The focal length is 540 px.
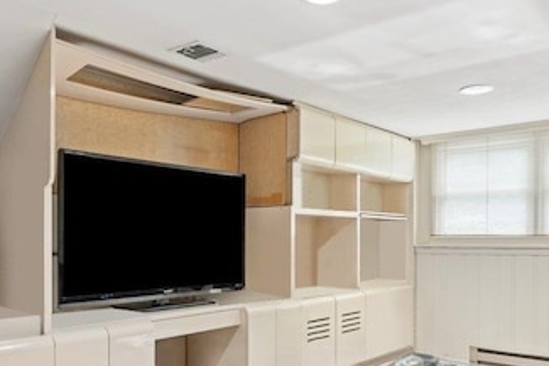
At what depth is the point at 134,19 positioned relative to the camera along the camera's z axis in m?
2.58

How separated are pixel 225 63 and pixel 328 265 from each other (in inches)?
85.5

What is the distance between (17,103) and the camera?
2.81 metres

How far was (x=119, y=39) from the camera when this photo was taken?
9.24 feet

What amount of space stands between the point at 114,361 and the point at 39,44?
1550mm

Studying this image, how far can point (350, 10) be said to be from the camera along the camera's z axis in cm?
244

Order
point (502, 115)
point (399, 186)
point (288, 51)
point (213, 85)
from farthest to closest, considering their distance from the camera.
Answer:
point (399, 186) → point (502, 115) → point (213, 85) → point (288, 51)

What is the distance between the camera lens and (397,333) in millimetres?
4772

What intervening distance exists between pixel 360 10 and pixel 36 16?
141 centimetres

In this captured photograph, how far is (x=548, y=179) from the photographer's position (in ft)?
14.7

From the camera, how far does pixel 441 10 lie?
242 centimetres

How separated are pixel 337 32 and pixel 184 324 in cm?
181

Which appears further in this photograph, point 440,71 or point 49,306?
point 440,71

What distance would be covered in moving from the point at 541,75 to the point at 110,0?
2426 millimetres

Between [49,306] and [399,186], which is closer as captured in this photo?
[49,306]

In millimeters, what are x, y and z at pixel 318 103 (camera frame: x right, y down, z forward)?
(325, -560, 3985)

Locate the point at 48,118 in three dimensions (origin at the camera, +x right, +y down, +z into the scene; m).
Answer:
(-1.04, -0.29, 2.59)

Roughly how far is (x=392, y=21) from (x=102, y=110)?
188cm

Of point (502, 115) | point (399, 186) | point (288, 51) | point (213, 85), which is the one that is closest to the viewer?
point (288, 51)

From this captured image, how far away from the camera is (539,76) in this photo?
3268 millimetres

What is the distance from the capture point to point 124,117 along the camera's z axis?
3577 millimetres

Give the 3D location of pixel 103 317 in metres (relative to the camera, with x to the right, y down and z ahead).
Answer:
(-0.91, 0.73, 2.84)

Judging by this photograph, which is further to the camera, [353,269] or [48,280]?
[353,269]
